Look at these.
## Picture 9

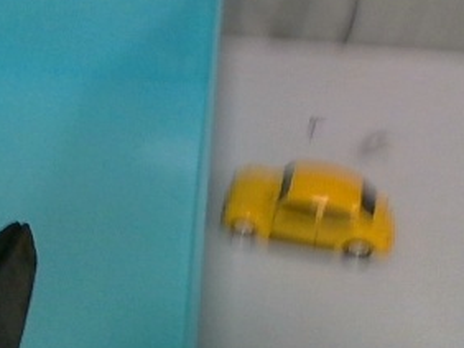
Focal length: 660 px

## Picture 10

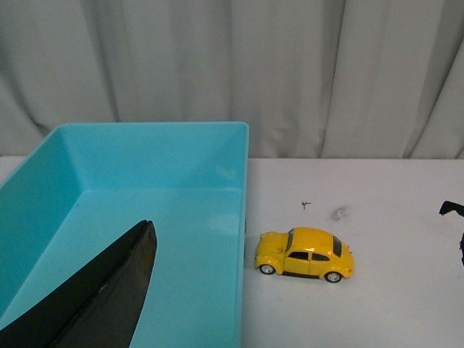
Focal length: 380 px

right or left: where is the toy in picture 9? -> Right.
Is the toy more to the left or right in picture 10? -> Right.
